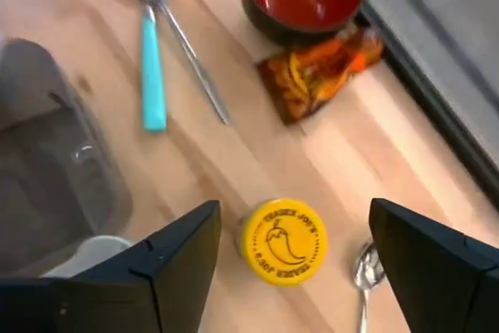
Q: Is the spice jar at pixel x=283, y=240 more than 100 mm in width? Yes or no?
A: No.
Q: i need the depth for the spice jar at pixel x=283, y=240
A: It's about 16.6 cm away.
